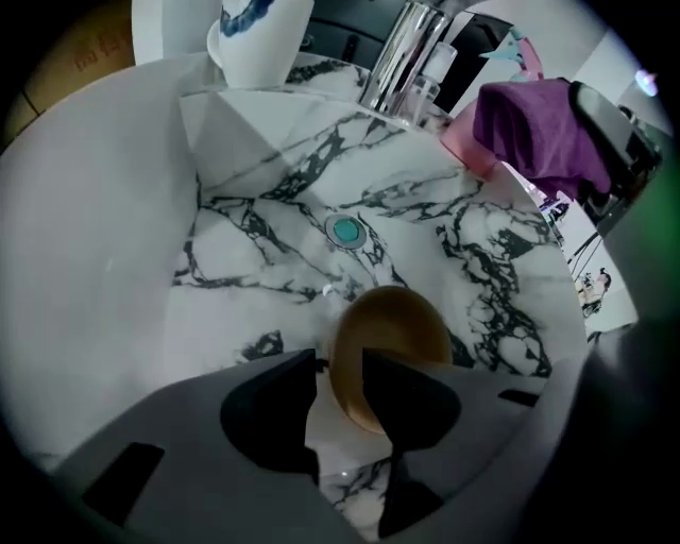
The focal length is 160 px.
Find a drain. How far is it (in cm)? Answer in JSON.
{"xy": [345, 231], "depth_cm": 20.9}
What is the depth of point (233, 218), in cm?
16.6
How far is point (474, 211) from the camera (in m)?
0.202
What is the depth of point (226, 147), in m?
0.119
